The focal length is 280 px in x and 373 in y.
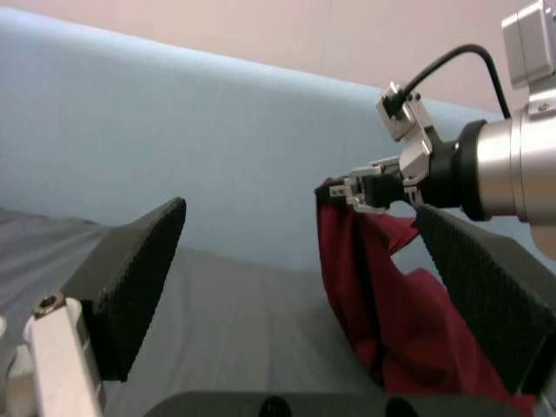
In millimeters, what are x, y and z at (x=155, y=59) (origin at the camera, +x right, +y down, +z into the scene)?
(-279, -265, 645)

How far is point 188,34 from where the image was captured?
28.92 inches

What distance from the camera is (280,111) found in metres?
0.69

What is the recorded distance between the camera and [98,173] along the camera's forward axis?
70.6 cm

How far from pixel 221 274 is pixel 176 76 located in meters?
0.36

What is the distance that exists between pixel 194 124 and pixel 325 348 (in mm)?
489

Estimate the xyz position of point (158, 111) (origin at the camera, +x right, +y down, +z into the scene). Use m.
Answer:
(-0.285, -0.183, 0.680)

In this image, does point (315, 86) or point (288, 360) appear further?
point (315, 86)

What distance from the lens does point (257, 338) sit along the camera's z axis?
0.47m

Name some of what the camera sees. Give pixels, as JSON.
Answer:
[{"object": "garment", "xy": [386, 304]}]

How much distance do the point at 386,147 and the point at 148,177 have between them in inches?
23.63

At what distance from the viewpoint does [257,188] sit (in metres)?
0.72

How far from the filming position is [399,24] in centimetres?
72.8

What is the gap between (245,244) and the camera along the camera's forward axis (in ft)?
2.51

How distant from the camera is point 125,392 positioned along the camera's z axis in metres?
0.33

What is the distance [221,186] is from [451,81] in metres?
0.67

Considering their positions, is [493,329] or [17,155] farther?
[17,155]
